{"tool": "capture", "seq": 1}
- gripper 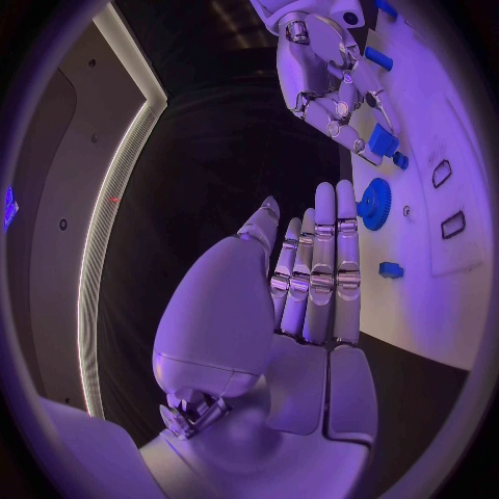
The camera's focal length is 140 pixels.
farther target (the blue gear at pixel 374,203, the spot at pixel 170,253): The spot at pixel 170,253
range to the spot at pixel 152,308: 652 millimeters
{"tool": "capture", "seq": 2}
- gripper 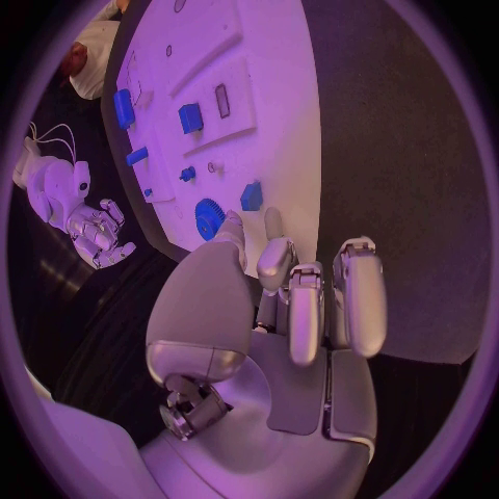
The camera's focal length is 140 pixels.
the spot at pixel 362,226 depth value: 114 millimeters
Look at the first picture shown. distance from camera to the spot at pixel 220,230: 659 millimeters
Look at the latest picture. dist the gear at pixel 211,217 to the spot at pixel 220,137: 93 millimeters
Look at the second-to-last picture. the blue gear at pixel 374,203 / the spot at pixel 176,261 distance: 769 millimeters
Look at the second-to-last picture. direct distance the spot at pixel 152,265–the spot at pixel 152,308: 193 millimeters
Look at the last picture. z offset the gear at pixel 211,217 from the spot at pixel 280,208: 47 millimeters
